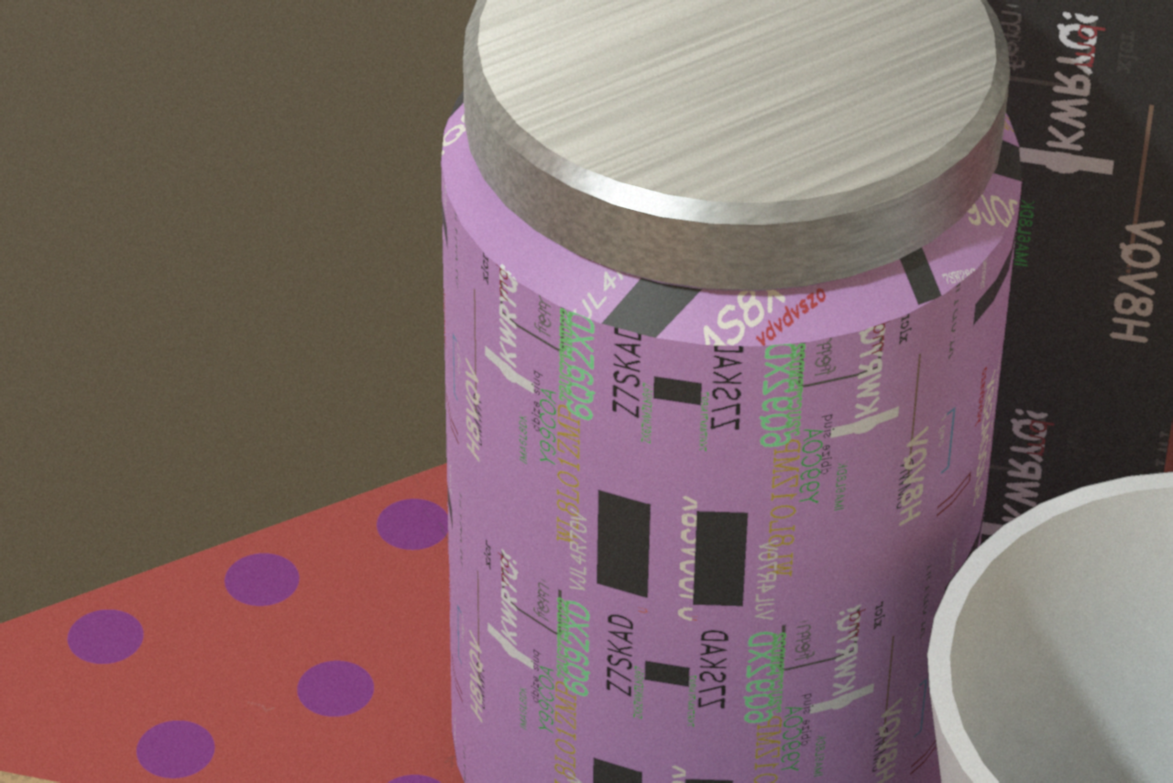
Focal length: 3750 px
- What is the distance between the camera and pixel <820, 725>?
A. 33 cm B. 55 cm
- B. 55 cm
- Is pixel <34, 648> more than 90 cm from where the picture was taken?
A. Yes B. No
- B. No
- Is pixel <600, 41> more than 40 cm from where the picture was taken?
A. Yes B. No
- A. Yes
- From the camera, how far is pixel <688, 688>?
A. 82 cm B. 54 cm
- B. 54 cm
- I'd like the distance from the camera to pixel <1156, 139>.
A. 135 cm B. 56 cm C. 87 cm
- B. 56 cm
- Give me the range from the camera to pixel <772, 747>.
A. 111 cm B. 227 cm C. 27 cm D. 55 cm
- D. 55 cm
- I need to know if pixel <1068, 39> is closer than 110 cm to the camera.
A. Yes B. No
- A. Yes
